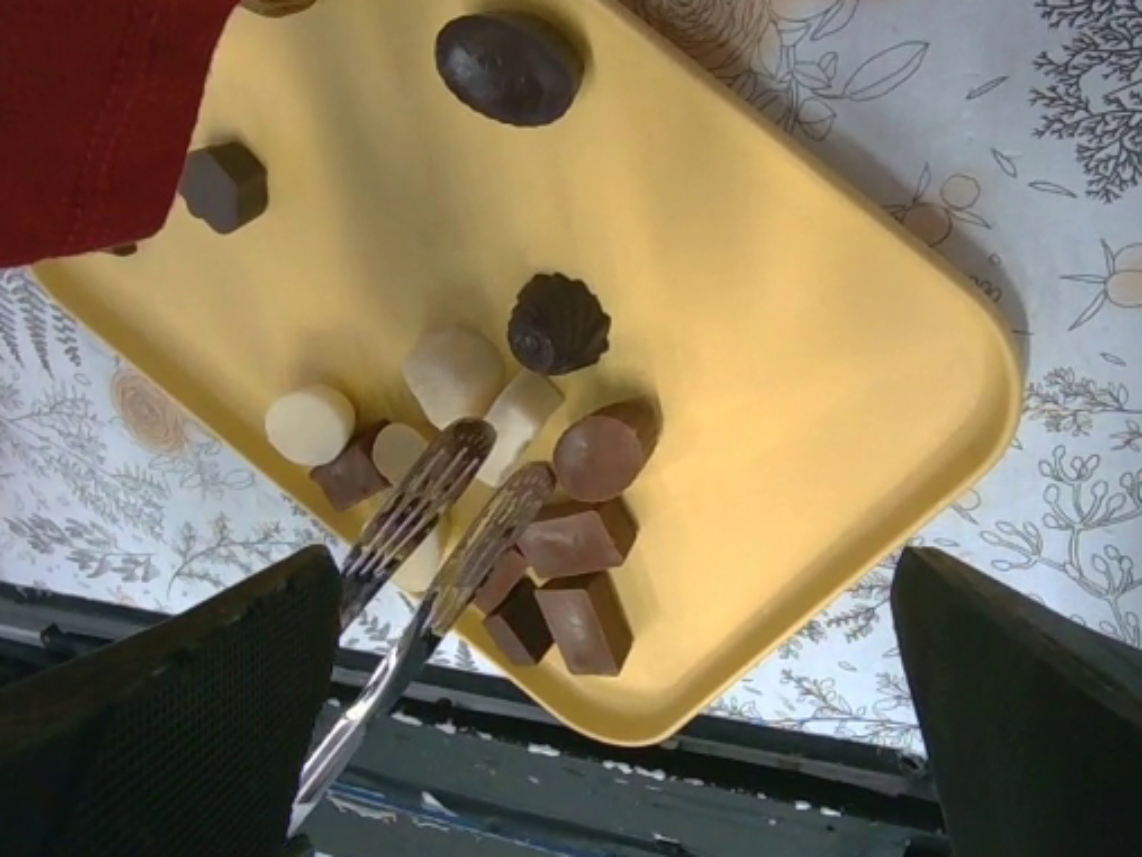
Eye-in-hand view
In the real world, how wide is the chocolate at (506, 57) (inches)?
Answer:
about 1.4 inches
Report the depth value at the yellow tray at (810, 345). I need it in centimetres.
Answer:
about 25.5 centimetres
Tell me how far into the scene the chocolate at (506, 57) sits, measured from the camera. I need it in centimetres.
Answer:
about 23.0 centimetres
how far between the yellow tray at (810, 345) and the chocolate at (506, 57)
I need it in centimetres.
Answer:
about 10.4 centimetres
